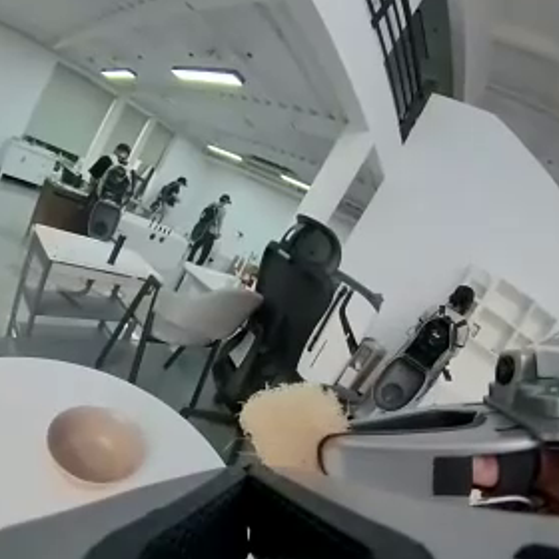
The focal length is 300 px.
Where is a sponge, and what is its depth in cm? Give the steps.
Position in the image: (294, 426)
Edges: (249, 399), (321, 442)
Size in the image = sqrt((321 - 249)^2 + (442 - 399)^2) = 84 px
Real size: about 4.5 cm
Distance = focal length * real size / size in the image = 300 * 4.5 / 84 = 16.1 cm
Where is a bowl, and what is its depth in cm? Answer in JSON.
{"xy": [94, 442], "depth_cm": 35.0}
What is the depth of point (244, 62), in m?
2.71
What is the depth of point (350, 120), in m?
2.41
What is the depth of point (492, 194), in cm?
243.4
